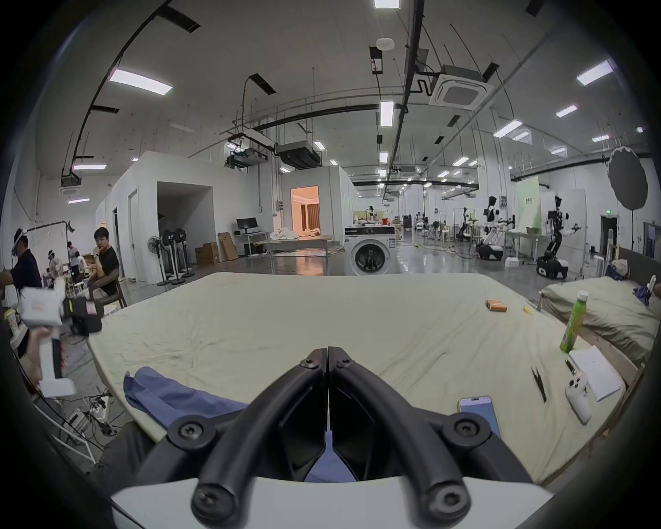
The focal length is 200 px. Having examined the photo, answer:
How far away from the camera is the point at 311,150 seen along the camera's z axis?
591.7cm

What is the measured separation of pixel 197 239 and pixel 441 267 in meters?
6.96

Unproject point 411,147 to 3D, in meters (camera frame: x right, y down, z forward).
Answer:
(3.910, -5.719, 7.886)

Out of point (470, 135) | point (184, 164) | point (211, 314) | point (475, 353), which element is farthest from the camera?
point (470, 135)

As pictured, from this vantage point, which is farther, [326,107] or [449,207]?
[449,207]

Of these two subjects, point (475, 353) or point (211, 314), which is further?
point (211, 314)

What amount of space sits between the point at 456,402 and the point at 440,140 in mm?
10920

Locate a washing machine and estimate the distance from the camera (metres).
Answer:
[371,252], 2.306 metres

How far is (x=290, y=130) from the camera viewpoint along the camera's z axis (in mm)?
6910

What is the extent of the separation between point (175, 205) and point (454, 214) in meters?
11.05

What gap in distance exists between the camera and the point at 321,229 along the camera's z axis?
24.354 feet

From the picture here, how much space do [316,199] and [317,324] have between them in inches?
292.69

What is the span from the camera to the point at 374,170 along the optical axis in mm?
8643

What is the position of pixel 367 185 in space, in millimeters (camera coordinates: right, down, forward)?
(1731, -3759, 8705)

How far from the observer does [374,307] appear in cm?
75.5

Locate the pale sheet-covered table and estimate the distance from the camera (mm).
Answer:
(322,322), 655 mm

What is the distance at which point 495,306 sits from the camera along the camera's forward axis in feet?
1.90

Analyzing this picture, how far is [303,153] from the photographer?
5663 millimetres

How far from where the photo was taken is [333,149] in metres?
8.68
